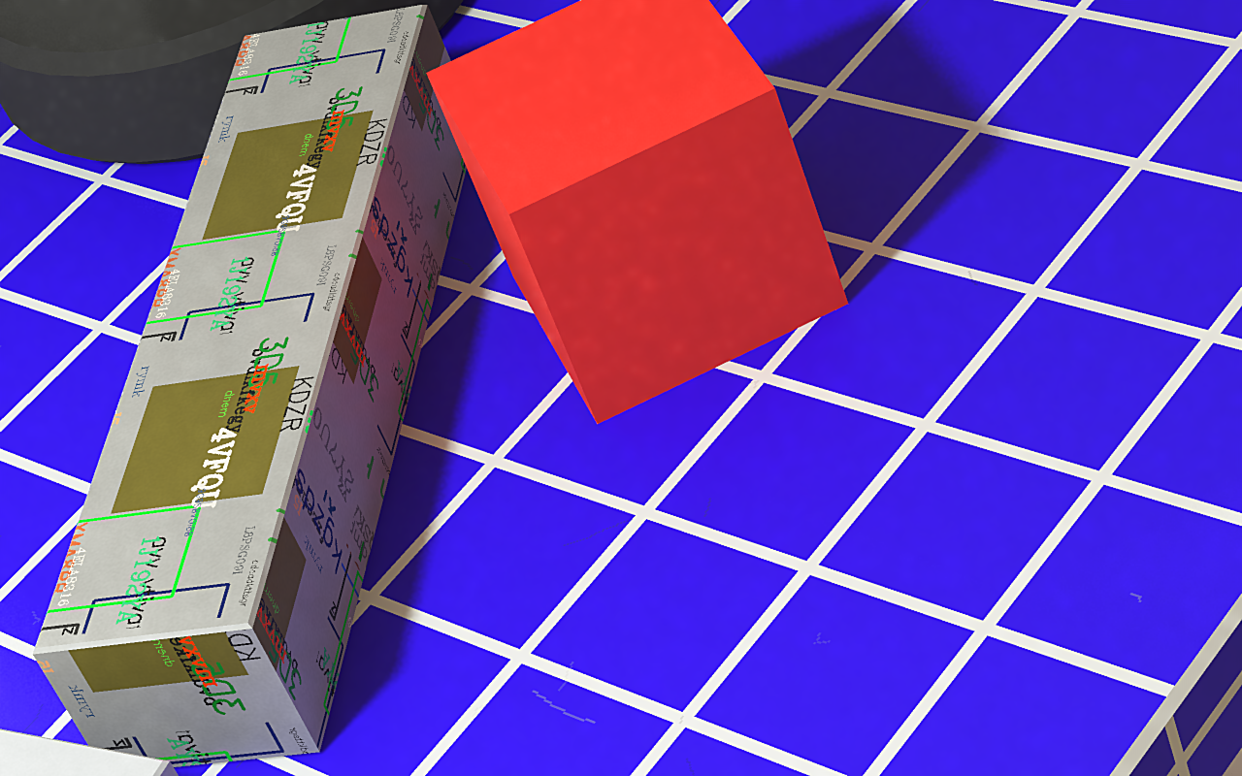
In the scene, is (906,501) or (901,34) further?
(901,34)

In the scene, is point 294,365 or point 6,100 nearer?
point 294,365

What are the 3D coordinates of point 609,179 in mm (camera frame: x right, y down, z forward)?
(-2, -41, 649)

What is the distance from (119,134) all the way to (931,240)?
0.21m

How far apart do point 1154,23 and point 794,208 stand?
0.11 meters

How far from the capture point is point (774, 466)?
0.66m

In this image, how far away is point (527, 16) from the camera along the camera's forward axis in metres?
0.80

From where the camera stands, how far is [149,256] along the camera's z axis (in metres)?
0.78

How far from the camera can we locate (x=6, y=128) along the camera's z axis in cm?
83.6

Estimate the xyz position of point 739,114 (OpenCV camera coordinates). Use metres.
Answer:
(0.024, -0.054, 0.651)

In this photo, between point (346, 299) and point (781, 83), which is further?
point (781, 83)

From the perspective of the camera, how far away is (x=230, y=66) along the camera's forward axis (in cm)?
77.7

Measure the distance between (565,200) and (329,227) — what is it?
0.231ft

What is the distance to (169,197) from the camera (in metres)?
0.79

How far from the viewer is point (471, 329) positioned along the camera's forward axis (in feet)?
2.36

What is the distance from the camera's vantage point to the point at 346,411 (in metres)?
0.67

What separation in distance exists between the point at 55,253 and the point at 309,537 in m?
0.17
